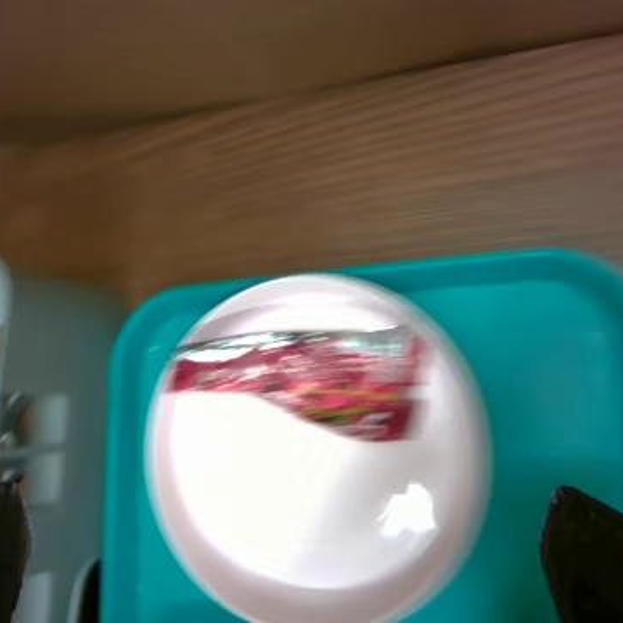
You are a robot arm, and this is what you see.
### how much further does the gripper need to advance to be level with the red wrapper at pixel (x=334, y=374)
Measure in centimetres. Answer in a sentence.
The forward offset of the red wrapper at pixel (x=334, y=374) from the gripper's fingertips along the approach axis is 18.5 cm.

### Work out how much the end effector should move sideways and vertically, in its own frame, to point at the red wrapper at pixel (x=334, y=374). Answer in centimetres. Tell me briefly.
It's 2.6 cm to the right and 8.4 cm down.

